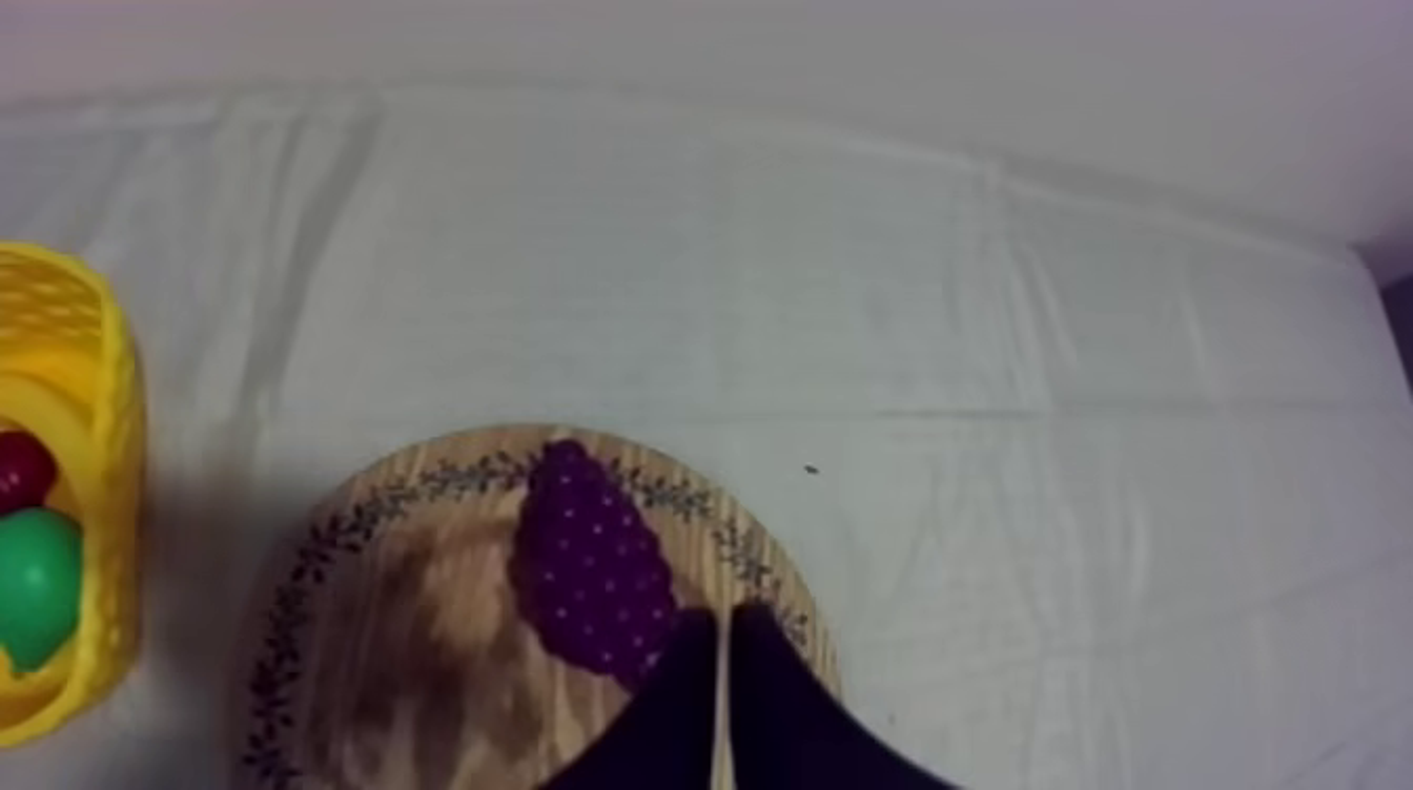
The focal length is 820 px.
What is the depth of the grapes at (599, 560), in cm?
46.6
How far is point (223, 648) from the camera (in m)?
0.371
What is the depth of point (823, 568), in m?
0.483
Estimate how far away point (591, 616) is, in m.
0.418
